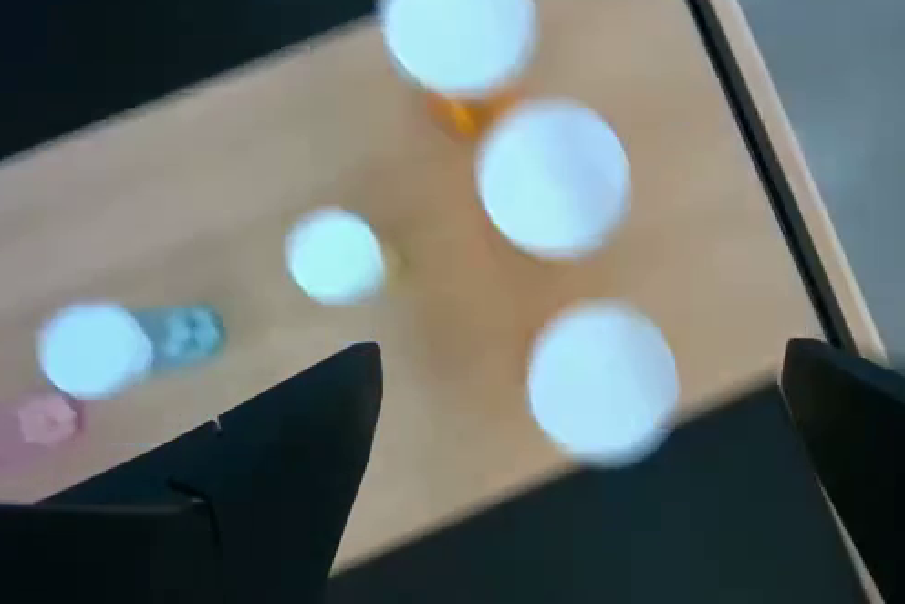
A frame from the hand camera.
The white cap near (553,174) has a width of 5 centimetres.
The white cap near (553,174) sits 18 centimetres from the camera.
